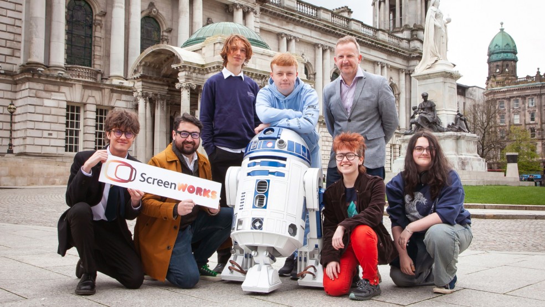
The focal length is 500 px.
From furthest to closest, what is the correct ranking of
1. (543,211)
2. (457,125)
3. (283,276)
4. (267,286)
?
1. (457,125)
2. (543,211)
3. (283,276)
4. (267,286)

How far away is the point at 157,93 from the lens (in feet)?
83.5

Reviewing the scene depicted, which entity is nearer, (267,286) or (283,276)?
(267,286)

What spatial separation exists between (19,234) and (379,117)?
694 cm

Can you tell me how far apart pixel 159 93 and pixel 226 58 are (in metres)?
20.0

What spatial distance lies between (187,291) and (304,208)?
1393 millimetres

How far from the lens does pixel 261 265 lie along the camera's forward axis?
4.73 meters

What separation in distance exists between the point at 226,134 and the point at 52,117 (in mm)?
24742

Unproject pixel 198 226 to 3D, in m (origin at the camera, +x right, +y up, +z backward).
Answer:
(-0.84, -0.83, -5.60)

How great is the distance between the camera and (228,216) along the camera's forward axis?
5656 mm

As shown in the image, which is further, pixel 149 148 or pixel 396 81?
pixel 396 81

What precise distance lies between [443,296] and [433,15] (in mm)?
20885

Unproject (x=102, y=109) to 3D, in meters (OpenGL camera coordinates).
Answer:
(-10.49, 2.71, -30.53)

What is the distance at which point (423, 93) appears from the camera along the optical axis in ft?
70.2

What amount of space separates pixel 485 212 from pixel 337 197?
9.65 metres

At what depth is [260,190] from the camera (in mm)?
4773

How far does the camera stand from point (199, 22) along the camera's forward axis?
3691 cm

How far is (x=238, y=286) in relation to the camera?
16.5 ft

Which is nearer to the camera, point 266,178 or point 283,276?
point 266,178

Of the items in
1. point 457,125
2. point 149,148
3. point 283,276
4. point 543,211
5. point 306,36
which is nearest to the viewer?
point 283,276

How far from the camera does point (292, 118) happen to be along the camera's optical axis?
17.4ft

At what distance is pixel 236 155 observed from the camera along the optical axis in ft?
20.6

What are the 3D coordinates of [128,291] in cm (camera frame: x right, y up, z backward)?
(-138, -132, -476)
